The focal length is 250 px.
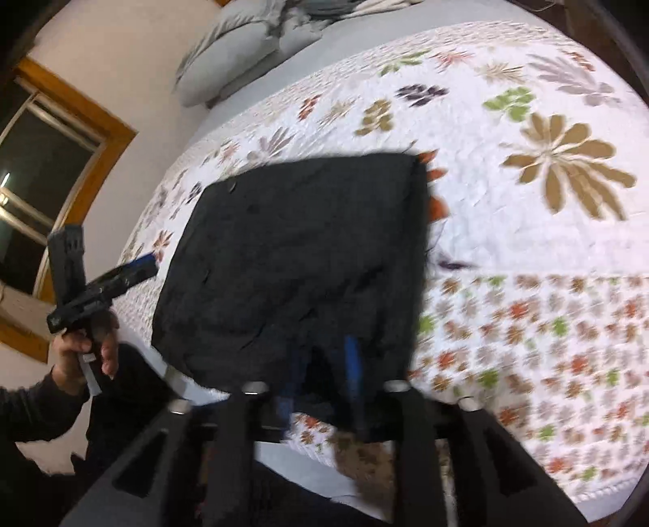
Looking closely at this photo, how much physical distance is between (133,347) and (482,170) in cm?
72.4

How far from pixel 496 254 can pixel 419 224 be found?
2.50 inches

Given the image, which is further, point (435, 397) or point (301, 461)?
point (301, 461)

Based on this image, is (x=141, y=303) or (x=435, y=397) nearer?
(x=435, y=397)

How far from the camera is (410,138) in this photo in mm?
232

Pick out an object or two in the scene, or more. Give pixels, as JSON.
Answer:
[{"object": "window", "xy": [45, 170]}]

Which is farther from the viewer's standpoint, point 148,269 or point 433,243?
point 148,269

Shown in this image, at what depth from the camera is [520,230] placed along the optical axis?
0.135 m

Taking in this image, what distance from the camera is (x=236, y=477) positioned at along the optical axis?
0.041 metres

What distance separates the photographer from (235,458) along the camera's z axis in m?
0.047

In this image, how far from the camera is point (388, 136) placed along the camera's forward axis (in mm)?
252

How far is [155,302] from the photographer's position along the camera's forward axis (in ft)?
1.494

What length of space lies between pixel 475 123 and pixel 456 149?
48mm

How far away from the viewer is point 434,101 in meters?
0.233

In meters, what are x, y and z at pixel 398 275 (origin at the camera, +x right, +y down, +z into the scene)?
(0.051, -0.001, 0.165)

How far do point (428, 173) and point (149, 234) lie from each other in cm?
84.9

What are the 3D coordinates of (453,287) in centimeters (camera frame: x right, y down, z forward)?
(9.0, 0.7, 15.7)

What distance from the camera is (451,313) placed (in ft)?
0.499
